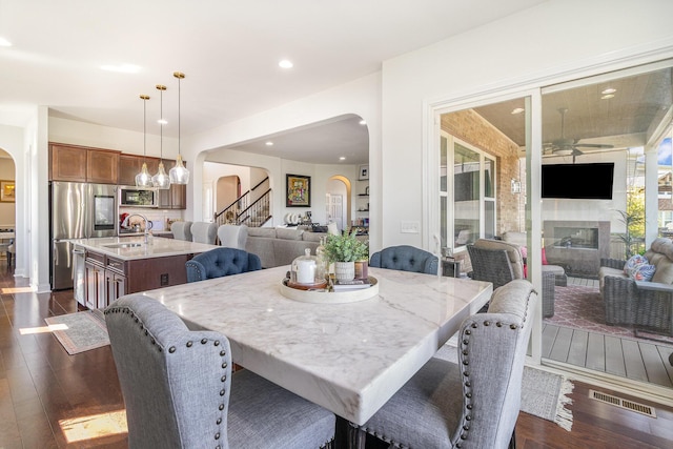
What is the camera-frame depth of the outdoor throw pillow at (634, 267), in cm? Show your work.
Edges: (623, 272), (644, 256)
Actual size across the view ≈ 19.1 cm
Size in the image = √((644 − 623)² + (272 − 256)²) = 26 px
Focal length ≈ 330 px
Depth = focal length × actual size / size in the image = 330 × 19.1 / 26 = 242.4 cm
